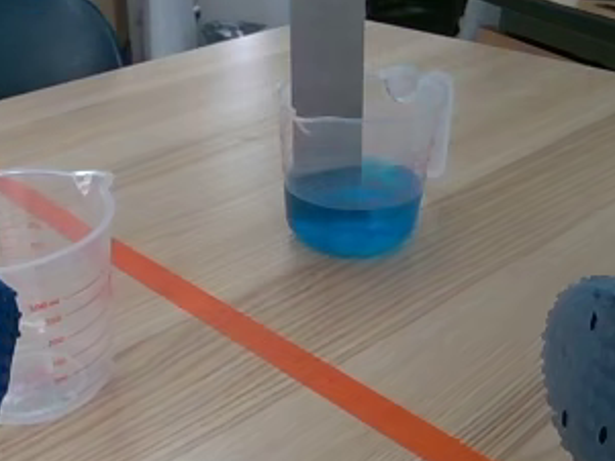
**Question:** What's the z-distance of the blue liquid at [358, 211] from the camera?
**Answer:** About 44.0 centimeters.

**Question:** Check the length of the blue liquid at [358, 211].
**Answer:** It's about 7.4 centimeters long.

